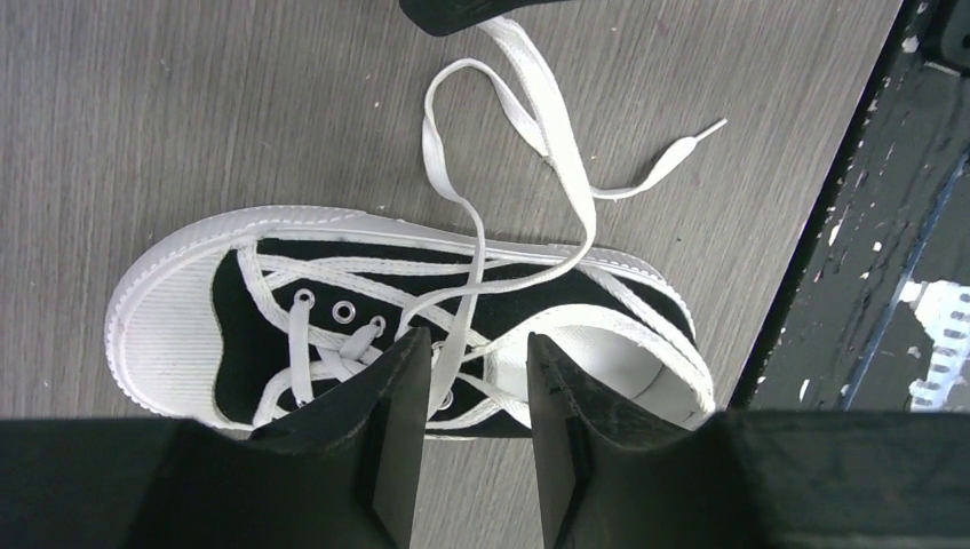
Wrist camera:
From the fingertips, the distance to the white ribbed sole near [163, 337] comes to 13 cm.
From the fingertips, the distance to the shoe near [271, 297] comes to 9 cm.
